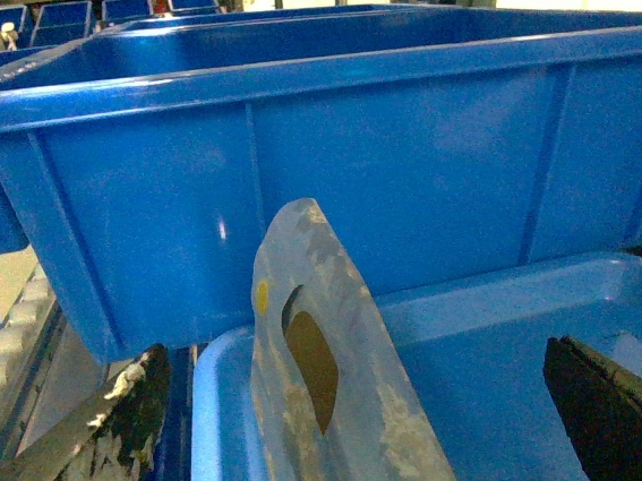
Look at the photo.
Guess how far the spot at pixel (x=161, y=350) is from the lens.
3.7 inches
From the camera's point of view, which is nearer: the spot at pixel (x=409, y=63) or the spot at pixel (x=551, y=343)?
the spot at pixel (x=551, y=343)
What's the camera depth reading for the spot at pixel (x=233, y=228)?
10.4 inches
Range to the spot at pixel (x=562, y=328)?
12.5 inches
Say the depth of the spot at pixel (x=555, y=53).
10.3 inches
How far is the spot at pixel (x=409, y=63) from the spot at pixel (x=558, y=245)?
7.7 inches
